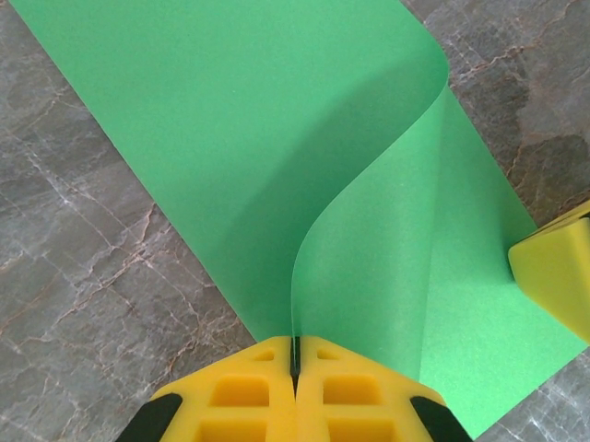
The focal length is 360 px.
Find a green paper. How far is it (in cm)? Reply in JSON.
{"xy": [298, 133], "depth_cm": 10.8}
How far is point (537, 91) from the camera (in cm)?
11.9
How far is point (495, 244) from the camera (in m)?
0.12
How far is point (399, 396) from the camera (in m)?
0.06
